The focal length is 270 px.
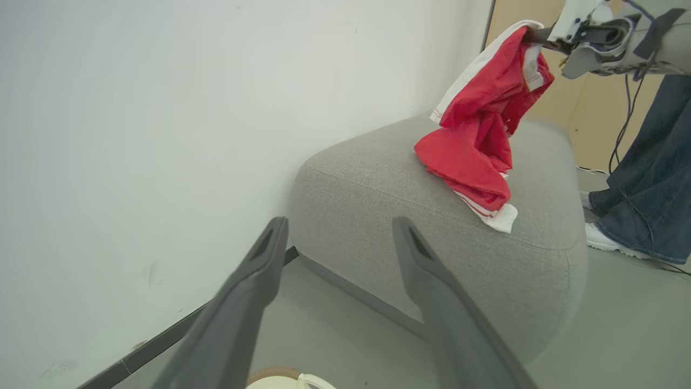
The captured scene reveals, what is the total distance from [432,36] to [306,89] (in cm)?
64.1

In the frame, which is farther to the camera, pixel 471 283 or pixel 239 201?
pixel 239 201

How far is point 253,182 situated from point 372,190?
0.829ft

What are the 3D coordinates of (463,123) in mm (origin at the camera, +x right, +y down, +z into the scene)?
(193, -106, 427)

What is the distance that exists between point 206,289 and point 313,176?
332 millimetres

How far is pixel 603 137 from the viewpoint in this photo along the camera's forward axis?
1.440 meters

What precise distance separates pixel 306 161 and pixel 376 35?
1.303 feet

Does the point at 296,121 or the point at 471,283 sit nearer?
the point at 471,283

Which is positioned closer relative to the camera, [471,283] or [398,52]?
[471,283]

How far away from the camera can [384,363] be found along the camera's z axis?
1.636 feet

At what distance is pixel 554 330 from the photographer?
0.346m

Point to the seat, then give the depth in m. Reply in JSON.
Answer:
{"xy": [389, 178], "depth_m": 0.473}

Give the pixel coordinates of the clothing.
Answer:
(475, 146)

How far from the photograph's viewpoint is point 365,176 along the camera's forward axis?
0.489 m

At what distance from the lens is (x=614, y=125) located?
1393 mm

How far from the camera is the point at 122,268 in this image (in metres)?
0.399

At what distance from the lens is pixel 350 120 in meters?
0.730

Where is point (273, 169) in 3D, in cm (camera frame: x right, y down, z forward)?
(-15.9, -4.0, 57.8)

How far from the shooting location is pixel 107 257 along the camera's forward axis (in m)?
0.376
